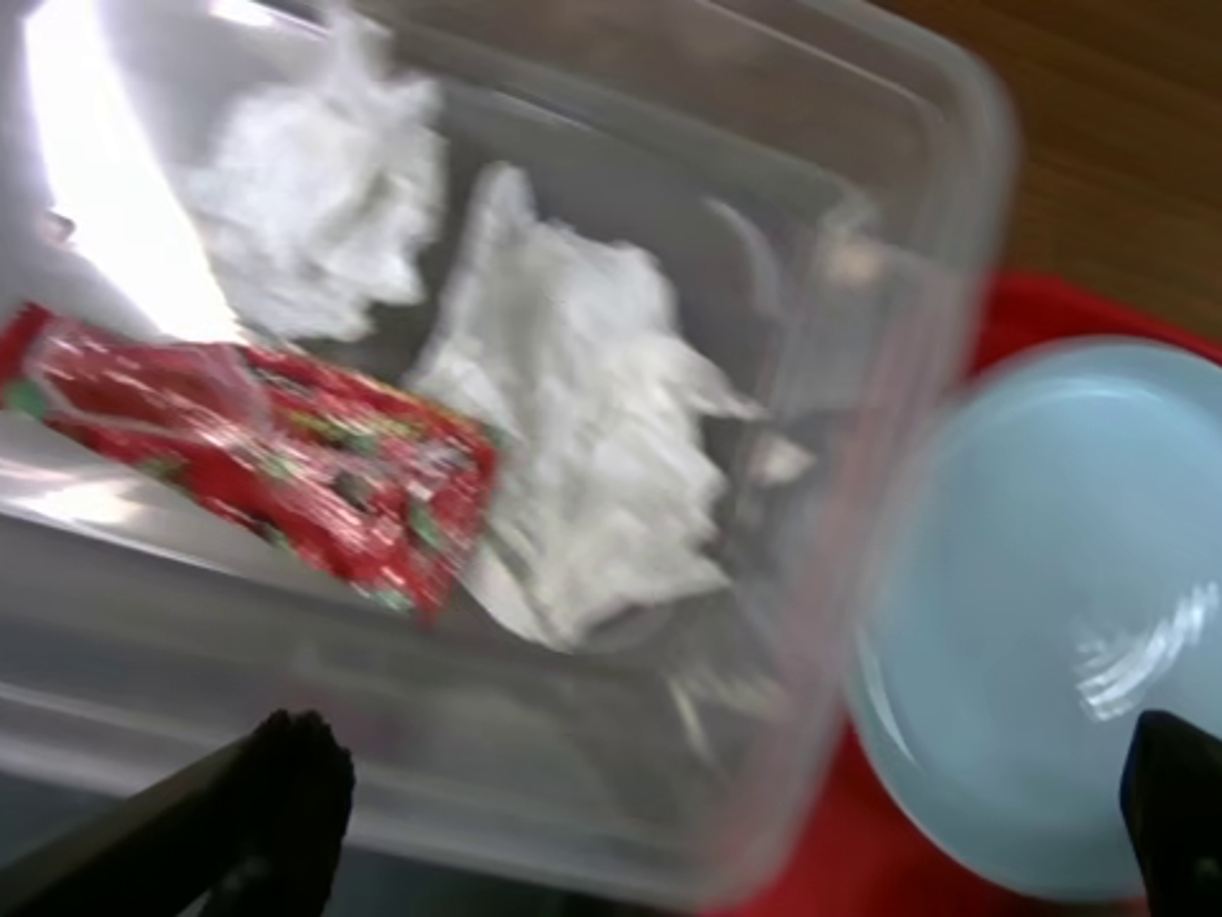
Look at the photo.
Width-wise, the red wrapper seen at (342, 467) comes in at 1.8 inches.
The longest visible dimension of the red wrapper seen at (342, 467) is 5.3 inches.
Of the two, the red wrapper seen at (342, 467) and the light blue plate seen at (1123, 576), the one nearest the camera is the red wrapper.
